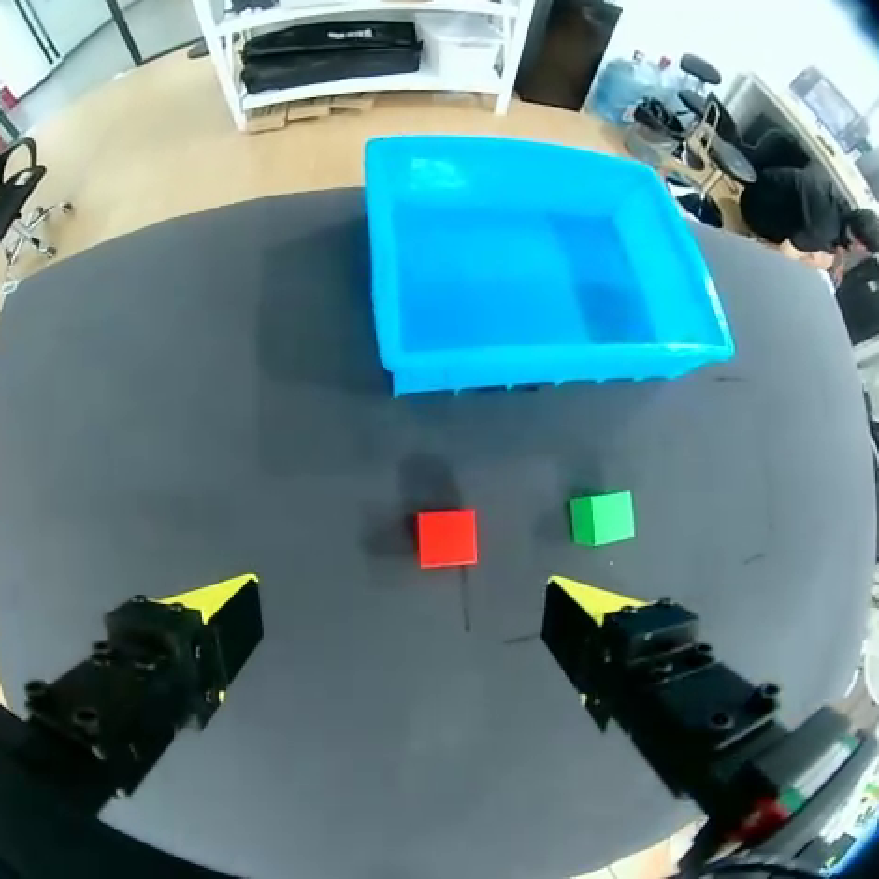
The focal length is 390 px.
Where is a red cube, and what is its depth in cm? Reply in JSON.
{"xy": [447, 543], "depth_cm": 20.2}
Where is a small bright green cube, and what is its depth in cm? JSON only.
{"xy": [601, 518], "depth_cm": 20.4}
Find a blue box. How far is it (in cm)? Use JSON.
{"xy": [535, 262], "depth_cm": 26.0}
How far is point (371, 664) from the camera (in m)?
0.213
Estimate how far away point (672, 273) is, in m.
0.222
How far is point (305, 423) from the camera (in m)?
0.238
